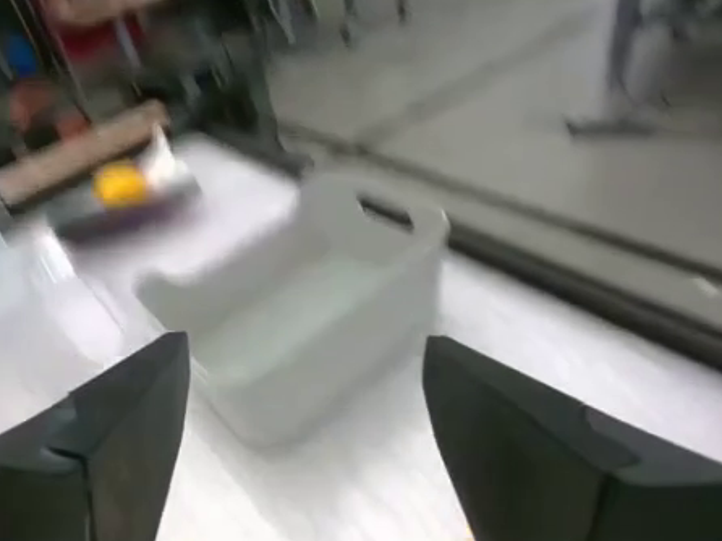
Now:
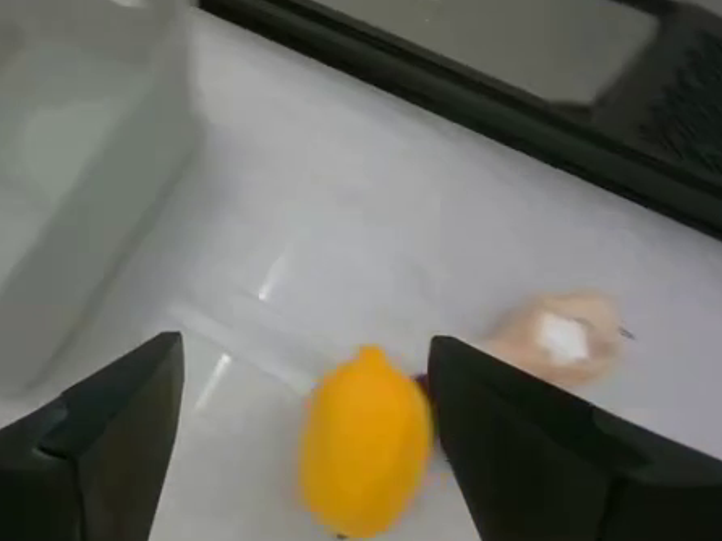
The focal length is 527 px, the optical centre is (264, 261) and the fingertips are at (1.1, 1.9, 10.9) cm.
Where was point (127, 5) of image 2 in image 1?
[399, 234]
